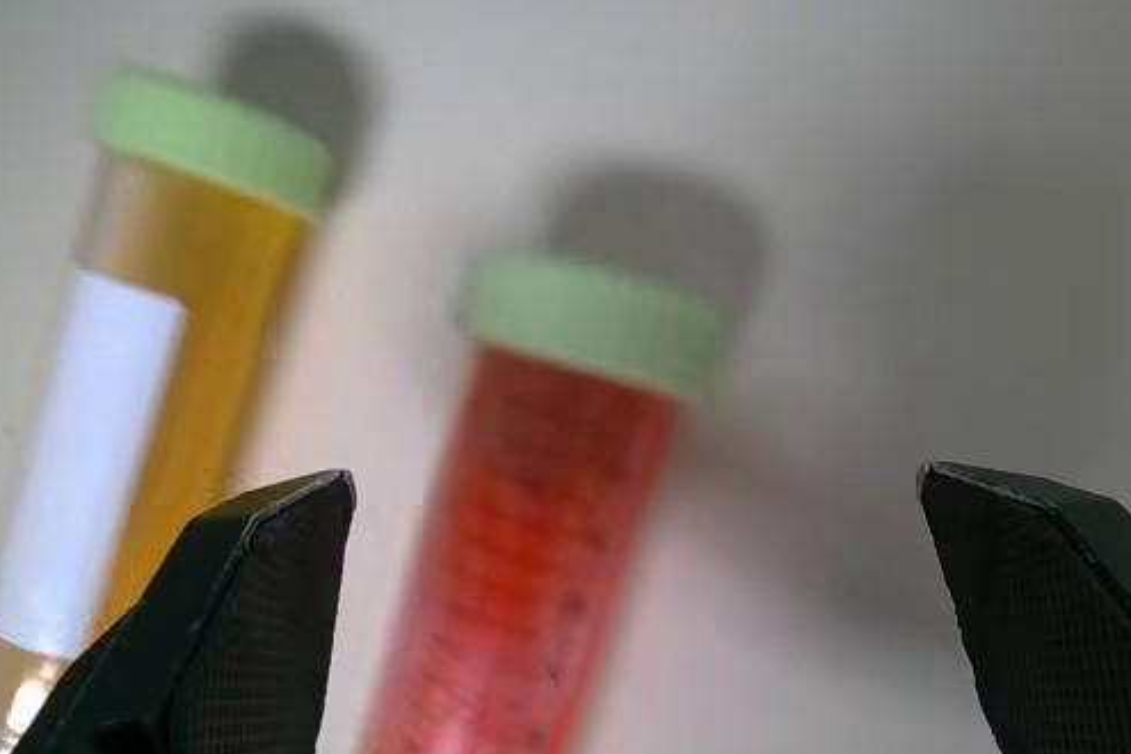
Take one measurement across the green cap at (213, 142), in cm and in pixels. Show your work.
Real size ≈ 1.2 cm
Endpoints: (201, 180), (228, 100)
Size in pixels = sqrt((228 - 201)^2 + (180 - 100)^2) = 84 px
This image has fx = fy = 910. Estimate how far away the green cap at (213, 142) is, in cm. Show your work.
Distance = focal length * real size / size in pixels = 910 * 1.2 / 84 = 13.0 cm
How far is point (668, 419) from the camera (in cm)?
12.3
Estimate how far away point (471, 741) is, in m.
0.123
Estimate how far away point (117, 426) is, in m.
0.132
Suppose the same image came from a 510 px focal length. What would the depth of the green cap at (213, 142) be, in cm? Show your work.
Distance = focal length * real size / size in pixels = 510 * 1.2 / 84 = 7.3 cm
